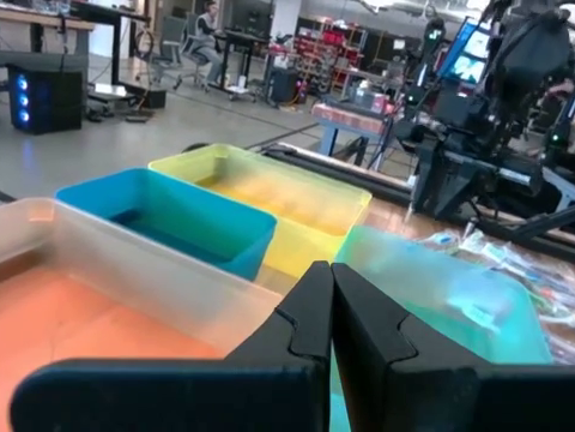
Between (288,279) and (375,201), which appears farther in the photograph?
(375,201)

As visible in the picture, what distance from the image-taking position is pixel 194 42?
4980 mm

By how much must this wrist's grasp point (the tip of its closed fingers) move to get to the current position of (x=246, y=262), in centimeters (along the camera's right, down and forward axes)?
(-5.1, 2.3, 25.8)

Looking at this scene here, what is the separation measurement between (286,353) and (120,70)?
534.4 cm

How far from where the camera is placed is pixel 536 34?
39.9 centimetres

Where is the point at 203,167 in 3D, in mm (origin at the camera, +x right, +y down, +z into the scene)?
(-132, -76, 610)

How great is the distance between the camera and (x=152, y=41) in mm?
4760

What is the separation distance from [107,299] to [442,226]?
59.0cm

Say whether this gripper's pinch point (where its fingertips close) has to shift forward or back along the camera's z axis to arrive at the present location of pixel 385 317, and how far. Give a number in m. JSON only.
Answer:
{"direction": "back", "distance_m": 0.037}

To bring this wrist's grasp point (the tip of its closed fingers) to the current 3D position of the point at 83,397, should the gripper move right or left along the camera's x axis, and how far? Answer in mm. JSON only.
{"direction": "left", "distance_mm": 30}

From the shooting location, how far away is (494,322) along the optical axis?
1.309 ft

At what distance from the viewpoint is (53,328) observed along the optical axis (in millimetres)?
311

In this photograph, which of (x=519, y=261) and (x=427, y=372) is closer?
(x=427, y=372)

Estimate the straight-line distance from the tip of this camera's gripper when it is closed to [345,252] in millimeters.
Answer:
300

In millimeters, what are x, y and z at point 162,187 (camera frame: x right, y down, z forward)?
(-150, -34, 467)

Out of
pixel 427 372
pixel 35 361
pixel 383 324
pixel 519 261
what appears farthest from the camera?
pixel 519 261

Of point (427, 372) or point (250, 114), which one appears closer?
point (427, 372)

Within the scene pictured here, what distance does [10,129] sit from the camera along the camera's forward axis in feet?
11.181

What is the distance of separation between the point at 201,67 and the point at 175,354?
215.50 inches

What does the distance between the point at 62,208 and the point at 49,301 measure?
83 mm

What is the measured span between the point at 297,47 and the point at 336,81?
637mm

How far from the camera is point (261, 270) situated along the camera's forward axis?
1.483 ft

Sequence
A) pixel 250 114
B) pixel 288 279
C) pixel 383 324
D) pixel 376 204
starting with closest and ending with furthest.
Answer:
pixel 383 324 < pixel 288 279 < pixel 376 204 < pixel 250 114

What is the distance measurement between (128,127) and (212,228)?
4097 millimetres

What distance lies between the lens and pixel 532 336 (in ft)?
1.073

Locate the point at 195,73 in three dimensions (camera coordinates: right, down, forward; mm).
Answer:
(-1241, -1926, 5290)

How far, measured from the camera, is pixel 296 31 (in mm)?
4742
